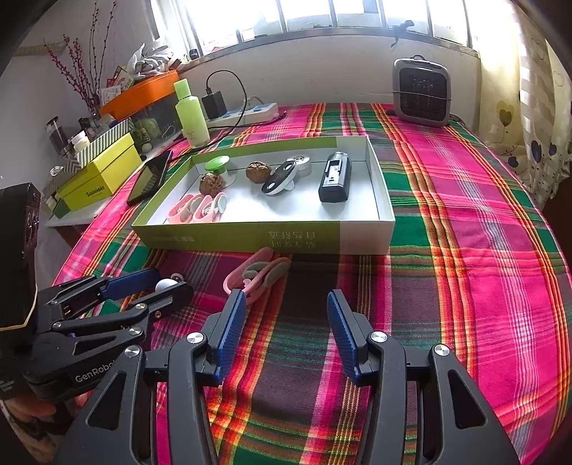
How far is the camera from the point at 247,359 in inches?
4.86

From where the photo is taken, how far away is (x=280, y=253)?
0.175m

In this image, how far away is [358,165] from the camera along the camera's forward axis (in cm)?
23.9

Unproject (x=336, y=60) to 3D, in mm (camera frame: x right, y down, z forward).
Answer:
(142, -484, 435)

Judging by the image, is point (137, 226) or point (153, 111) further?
point (153, 111)

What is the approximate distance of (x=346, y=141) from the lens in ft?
0.758

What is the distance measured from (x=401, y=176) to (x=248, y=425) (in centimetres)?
26.6

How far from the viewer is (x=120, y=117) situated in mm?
447

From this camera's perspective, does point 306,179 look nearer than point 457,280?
No

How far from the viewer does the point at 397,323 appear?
120 millimetres

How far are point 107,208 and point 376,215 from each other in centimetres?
46.3

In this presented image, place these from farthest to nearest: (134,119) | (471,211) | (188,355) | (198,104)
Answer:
(134,119) → (198,104) → (471,211) → (188,355)

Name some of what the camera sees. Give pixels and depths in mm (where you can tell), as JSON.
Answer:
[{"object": "white wall", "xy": [304, 72], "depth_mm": 481}, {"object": "barred window", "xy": [321, 21]}, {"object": "heart-print curtain", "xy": [536, 118]}]

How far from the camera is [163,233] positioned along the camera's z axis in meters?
0.184

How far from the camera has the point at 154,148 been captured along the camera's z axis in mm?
536

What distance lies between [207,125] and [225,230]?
42.6cm

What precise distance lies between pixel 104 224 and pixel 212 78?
0.545 m

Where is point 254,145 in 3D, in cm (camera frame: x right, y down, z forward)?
(-3.7, -11.9, 25.6)
